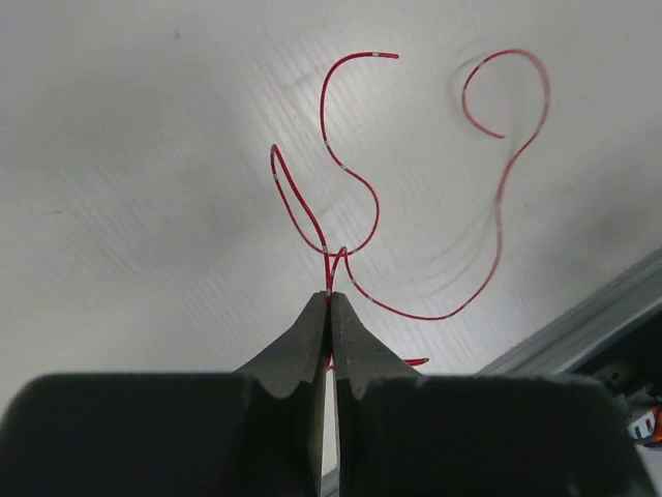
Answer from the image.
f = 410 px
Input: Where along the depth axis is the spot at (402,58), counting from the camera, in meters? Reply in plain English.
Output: Seen from the camera, the spot at (402,58) lies at a depth of 0.200 m.
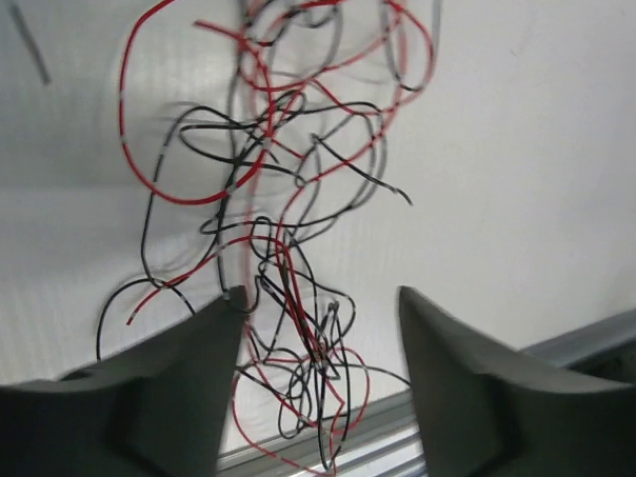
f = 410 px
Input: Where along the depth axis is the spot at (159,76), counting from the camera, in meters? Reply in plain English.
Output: Seen from the camera, the spot at (159,76) lies at a depth of 0.151 m.
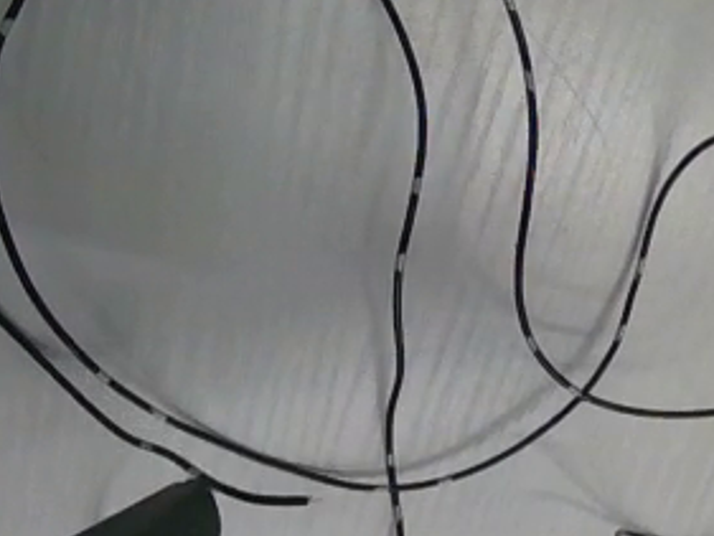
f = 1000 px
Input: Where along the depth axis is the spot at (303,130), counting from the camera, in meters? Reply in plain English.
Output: Seen from the camera, the spot at (303,130) lies at a depth of 0.178 m.
